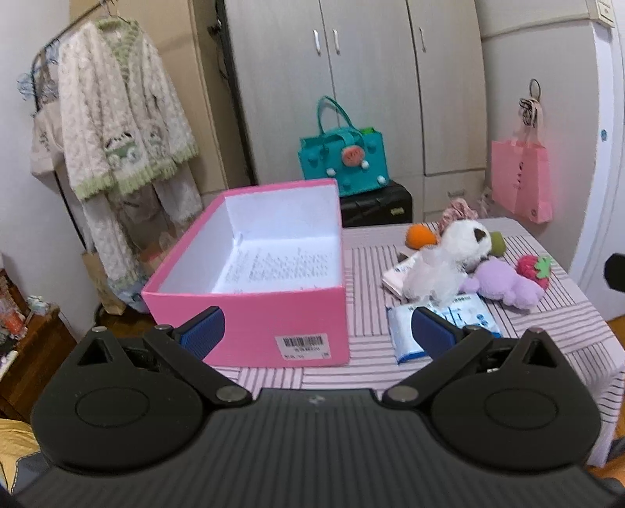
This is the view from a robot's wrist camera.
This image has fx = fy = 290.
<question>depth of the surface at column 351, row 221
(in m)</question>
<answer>Approximately 1.008 m.</answer>
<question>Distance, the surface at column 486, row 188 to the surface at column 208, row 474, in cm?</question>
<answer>Looks like 144.9 cm.</answer>
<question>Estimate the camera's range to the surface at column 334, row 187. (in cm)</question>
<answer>The surface at column 334, row 187 sits about 47.8 cm away.</answer>
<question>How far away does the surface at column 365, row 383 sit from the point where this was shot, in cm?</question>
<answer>26.5 cm, roughly.</answer>
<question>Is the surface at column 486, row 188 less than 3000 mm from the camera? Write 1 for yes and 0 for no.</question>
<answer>1</answer>
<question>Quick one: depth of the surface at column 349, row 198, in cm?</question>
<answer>101.5 cm from the camera.</answer>
